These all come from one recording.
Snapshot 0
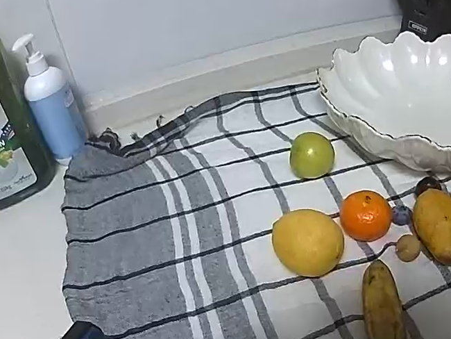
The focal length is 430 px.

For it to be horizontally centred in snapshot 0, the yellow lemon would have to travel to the left.
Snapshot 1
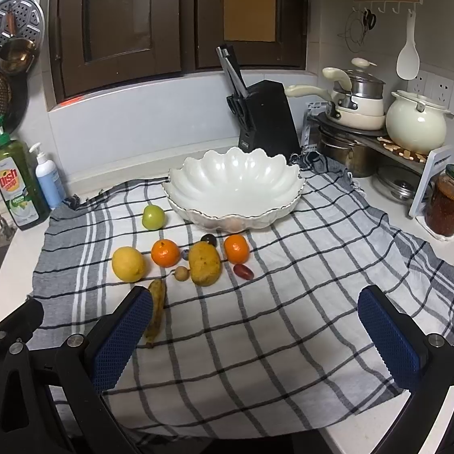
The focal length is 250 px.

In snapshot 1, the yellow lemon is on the left.
